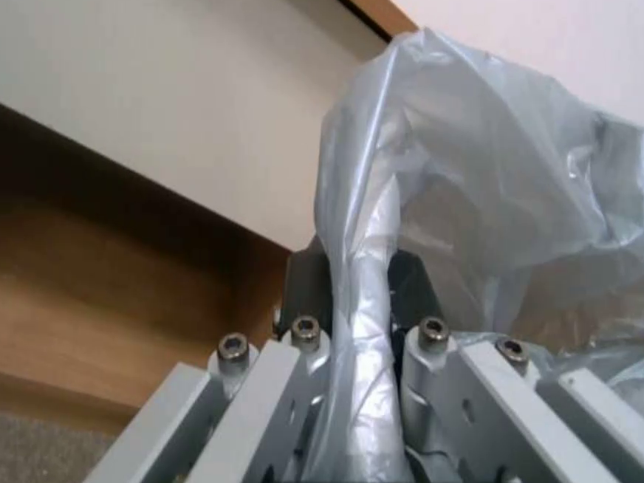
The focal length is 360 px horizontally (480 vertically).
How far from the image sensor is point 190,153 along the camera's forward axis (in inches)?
9.98

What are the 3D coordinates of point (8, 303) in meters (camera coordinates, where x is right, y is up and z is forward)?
(-0.325, -0.049, 0.368)

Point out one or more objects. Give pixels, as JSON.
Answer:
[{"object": "bag", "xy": [360, 325]}]

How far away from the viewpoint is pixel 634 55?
617 millimetres

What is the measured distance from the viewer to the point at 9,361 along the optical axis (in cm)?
33.9

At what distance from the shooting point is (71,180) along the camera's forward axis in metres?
0.509

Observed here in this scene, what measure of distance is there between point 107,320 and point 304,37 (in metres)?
0.346

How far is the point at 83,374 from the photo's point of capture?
0.367m

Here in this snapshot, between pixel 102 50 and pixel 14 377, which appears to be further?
pixel 14 377

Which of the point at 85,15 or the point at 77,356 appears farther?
the point at 77,356

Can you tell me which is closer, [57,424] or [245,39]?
[245,39]

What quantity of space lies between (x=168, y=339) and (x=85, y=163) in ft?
0.871

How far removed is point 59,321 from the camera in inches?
15.18

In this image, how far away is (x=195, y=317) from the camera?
48.7cm

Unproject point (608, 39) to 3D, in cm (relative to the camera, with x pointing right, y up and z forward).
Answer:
(47.8, 25.3, 60.0)

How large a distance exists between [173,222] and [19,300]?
0.742ft

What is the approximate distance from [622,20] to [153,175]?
2.416 feet

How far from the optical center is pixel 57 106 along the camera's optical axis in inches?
8.95
